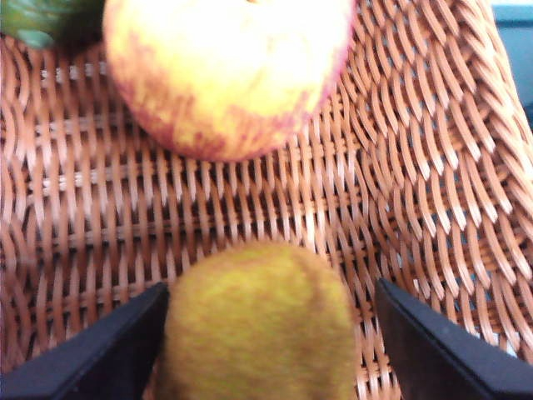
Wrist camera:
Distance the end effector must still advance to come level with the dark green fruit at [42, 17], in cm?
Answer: 2.4 centimetres
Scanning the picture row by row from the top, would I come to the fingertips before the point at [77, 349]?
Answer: yes
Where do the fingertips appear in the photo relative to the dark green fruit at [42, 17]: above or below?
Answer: below
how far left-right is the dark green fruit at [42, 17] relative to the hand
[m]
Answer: 0.072 metres to the left
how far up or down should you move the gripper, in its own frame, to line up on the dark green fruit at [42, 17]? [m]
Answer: 0.083 metres up
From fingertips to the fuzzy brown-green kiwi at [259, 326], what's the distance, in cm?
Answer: 3.4 centimetres
